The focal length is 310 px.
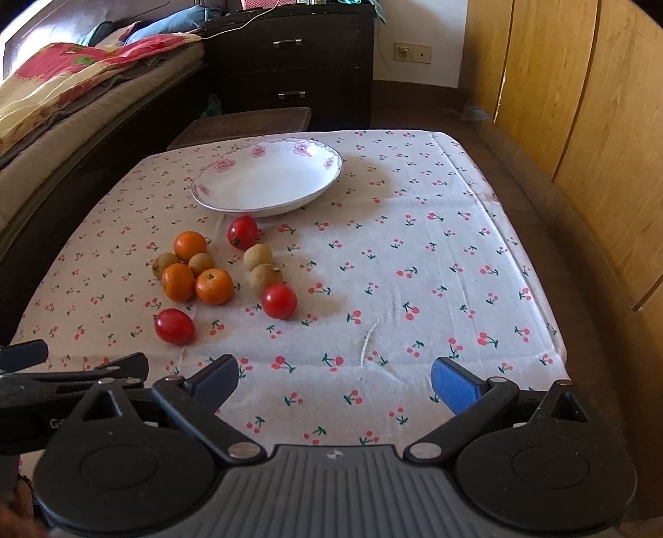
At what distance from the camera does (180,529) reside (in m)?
0.033

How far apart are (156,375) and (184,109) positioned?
825 millimetres

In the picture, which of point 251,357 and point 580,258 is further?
point 580,258

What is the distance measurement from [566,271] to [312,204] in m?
0.673

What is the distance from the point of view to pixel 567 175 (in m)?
0.577

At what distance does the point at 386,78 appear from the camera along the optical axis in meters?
1.176

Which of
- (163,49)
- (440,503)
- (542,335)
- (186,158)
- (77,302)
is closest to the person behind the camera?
(440,503)

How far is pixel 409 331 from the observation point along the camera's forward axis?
23.5cm

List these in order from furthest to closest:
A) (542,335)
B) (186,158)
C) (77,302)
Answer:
(186,158) > (77,302) > (542,335)

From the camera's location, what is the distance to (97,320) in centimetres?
24.4

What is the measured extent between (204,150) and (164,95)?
34.2 centimetres

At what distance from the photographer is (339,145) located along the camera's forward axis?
1.478 ft

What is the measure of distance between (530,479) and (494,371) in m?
0.186

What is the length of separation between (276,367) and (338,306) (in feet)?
0.237

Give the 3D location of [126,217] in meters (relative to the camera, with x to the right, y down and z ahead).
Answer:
(-0.288, -0.098, 0.350)

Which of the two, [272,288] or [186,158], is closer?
[272,288]

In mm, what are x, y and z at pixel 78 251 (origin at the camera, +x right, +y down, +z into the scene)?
(-344, -49, 307)

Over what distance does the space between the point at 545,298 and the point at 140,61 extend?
0.923 m

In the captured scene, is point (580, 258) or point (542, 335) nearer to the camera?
point (542, 335)

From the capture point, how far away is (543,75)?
0.555m

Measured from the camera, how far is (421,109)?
123.1 centimetres

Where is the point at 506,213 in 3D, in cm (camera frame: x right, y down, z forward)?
(48.6, -20.9, 75.4)

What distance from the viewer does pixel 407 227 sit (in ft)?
1.034
